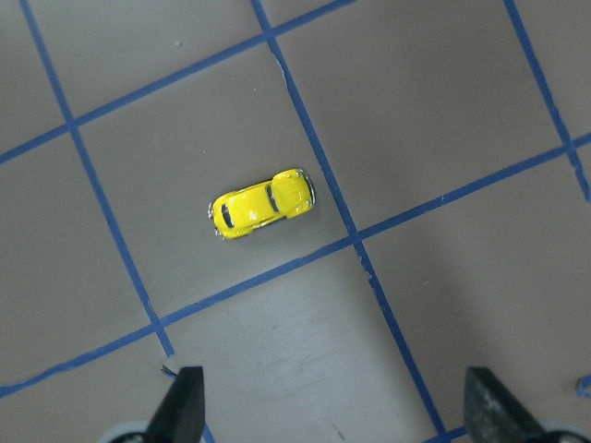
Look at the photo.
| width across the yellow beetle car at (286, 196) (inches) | 1.5 |
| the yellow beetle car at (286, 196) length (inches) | 4.0 |
